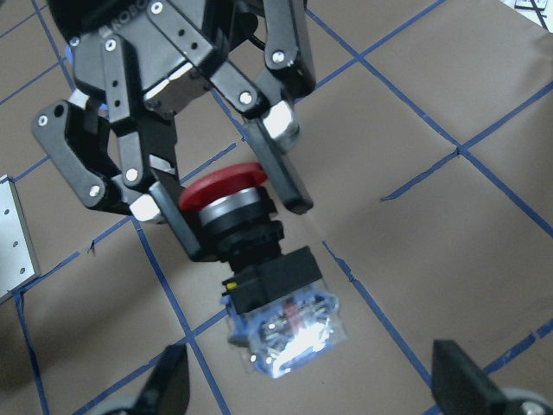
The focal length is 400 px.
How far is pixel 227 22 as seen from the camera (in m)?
0.18

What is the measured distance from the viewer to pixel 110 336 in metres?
0.61

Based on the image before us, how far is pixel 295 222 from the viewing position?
0.60 metres

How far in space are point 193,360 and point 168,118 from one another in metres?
0.46

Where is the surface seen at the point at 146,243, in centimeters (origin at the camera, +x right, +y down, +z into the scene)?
(-22.4, 6.4, 66.3)

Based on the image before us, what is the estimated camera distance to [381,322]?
517 mm

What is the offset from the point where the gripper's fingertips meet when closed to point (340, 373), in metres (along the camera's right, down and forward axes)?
(0.064, 0.154, 0.345)

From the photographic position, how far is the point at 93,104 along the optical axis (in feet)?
0.66

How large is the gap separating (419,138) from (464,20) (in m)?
0.24

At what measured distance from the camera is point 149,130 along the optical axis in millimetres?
180

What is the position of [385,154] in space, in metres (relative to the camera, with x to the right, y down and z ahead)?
(0.159, -0.077, 0.609)

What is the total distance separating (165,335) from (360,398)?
0.29m

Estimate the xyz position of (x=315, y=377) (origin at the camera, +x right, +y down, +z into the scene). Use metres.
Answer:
(0.044, 0.221, 0.511)

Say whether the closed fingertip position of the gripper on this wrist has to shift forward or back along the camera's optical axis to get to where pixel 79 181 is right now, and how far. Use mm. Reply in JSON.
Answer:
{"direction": "forward", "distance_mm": 25}

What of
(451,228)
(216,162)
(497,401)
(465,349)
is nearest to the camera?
(497,401)

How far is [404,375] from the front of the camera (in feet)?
1.59

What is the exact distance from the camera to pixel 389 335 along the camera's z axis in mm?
508

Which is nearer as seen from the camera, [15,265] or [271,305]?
[271,305]

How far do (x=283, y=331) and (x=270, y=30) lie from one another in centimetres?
12.0

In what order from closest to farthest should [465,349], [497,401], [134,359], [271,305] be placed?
[497,401] < [271,305] < [465,349] < [134,359]

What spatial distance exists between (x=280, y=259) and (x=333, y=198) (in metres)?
0.45

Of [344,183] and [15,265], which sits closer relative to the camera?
[344,183]

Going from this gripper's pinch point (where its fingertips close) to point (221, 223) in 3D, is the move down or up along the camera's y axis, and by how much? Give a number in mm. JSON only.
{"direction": "up", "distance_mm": 52}

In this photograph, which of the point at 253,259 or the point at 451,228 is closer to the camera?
the point at 253,259

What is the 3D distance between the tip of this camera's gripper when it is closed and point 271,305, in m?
0.02

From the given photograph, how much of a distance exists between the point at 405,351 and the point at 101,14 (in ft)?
1.56

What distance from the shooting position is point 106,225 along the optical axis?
27.57 inches
